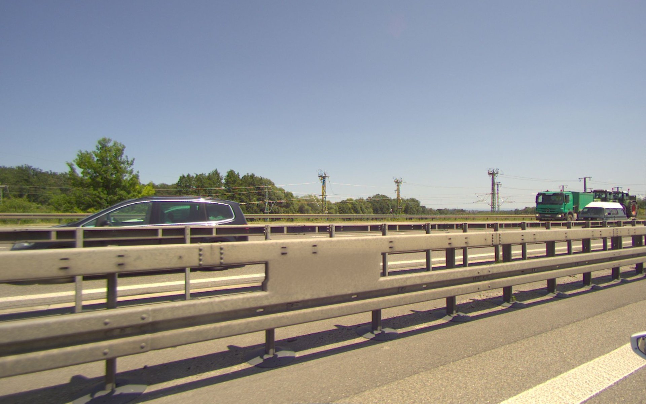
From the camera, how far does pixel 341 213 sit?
104ft

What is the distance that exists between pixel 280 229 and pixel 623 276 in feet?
24.1

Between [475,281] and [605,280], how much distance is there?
4.63 meters

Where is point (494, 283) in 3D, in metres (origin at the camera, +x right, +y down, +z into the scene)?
(2.27, 1.03, 4.44)

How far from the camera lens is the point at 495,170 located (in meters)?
79.2

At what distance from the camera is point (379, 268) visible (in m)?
7.13

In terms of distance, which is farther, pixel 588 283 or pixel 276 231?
pixel 588 283

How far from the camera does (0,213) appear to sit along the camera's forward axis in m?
19.7

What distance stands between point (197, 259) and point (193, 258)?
0.12 feet

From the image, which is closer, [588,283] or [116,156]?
[588,283]

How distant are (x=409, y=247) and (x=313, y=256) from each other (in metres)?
1.33

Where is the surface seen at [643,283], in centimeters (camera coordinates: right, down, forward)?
(627, 150, 653)

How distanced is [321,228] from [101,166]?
26.6m

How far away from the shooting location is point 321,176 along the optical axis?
6051 cm

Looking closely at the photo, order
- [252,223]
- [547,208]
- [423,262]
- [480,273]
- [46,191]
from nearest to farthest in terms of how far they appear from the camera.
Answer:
[480,273] → [252,223] → [423,262] → [46,191] → [547,208]

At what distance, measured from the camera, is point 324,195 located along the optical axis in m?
60.7

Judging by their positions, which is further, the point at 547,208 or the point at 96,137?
the point at 547,208

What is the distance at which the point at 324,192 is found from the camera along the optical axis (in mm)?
60852

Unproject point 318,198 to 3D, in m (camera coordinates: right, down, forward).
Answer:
(-1.26, -1.10, 60.67)

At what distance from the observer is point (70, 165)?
25.3 meters

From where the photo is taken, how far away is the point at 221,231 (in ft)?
18.4

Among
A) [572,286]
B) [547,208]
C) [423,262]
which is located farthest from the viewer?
[547,208]

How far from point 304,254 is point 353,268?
4990 millimetres
